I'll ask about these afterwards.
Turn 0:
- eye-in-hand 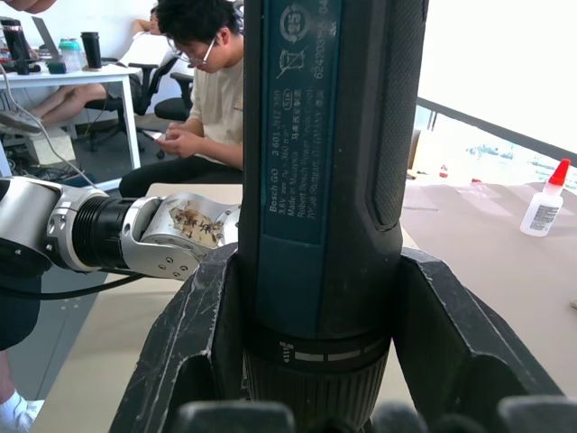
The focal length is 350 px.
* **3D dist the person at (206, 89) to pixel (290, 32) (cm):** 127
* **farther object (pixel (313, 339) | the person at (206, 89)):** person at (206, 89)
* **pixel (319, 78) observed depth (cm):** 6
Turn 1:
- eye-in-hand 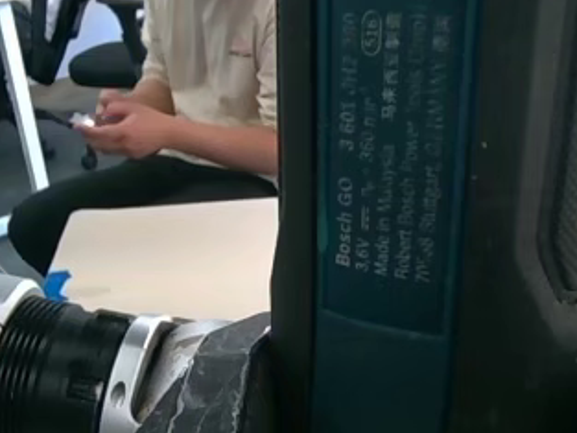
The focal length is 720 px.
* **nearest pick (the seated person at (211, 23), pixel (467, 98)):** pixel (467, 98)
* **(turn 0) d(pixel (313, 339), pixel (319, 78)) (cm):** 5
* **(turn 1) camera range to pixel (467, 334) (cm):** 7
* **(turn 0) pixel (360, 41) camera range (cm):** 6
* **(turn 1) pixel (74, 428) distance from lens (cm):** 27
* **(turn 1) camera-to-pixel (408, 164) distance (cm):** 6
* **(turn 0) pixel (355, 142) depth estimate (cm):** 6
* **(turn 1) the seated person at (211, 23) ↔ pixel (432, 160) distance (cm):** 121
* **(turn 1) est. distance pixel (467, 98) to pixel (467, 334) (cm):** 2
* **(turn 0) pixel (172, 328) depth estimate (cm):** 6
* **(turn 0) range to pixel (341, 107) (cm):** 6
